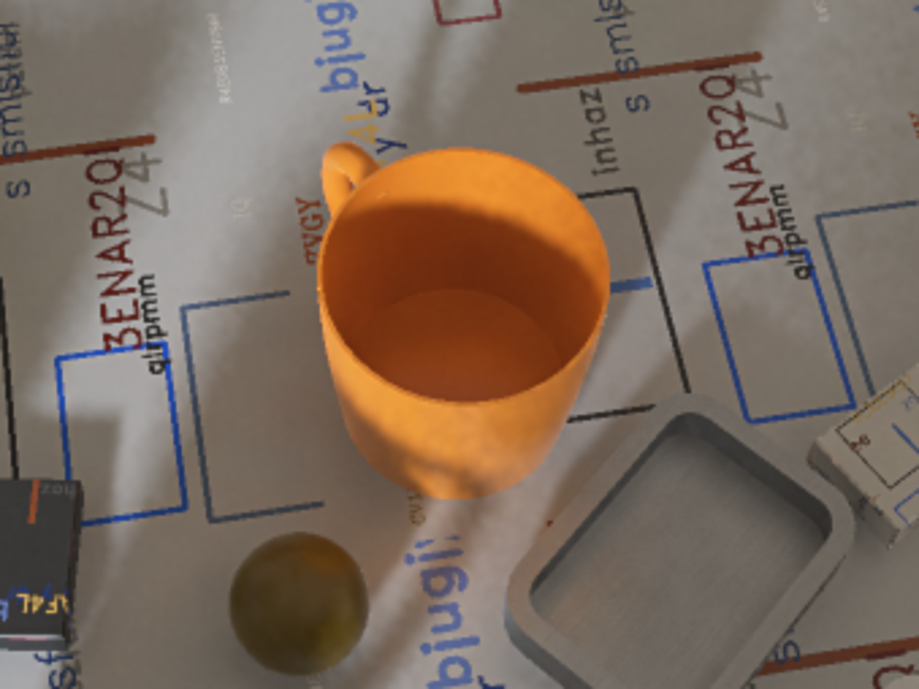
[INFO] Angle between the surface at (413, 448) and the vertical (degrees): 4°
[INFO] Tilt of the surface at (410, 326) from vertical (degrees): 90°
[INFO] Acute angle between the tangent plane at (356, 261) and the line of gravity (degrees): 4°
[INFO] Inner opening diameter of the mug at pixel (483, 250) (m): 0.08 meters
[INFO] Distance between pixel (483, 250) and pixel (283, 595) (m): 0.14 meters
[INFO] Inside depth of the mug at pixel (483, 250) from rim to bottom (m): 0.08 meters
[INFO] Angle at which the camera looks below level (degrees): 63°
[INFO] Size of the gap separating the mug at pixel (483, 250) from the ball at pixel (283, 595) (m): 0.03 meters
